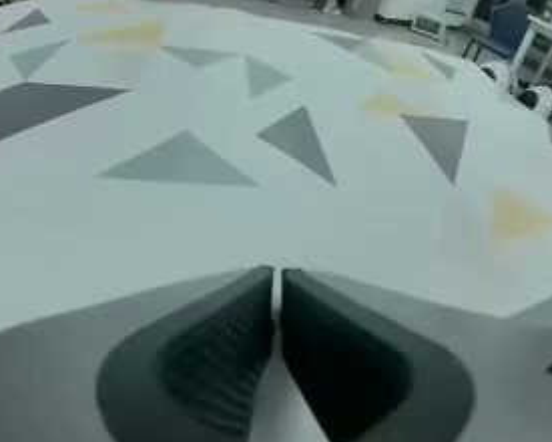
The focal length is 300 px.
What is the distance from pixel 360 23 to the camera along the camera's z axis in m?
3.053

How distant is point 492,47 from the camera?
189.2cm

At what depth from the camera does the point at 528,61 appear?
3562mm

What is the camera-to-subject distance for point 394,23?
3378 millimetres

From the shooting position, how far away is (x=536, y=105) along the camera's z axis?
147.8cm

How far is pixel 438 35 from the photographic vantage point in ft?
10.787

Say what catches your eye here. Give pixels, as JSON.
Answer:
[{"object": "cloth", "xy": [211, 115]}]
